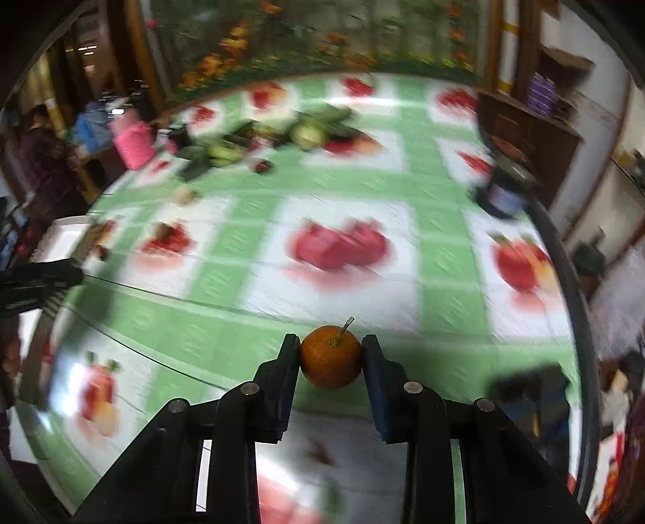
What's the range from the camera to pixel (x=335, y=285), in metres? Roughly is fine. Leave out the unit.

0.19

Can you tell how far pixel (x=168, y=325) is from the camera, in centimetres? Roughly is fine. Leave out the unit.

18

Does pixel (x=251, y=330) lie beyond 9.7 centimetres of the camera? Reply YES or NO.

YES

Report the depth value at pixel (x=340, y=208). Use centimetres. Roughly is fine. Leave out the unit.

24

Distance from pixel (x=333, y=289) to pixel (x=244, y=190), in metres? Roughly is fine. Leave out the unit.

0.18

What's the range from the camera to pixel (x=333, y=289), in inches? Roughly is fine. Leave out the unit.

7

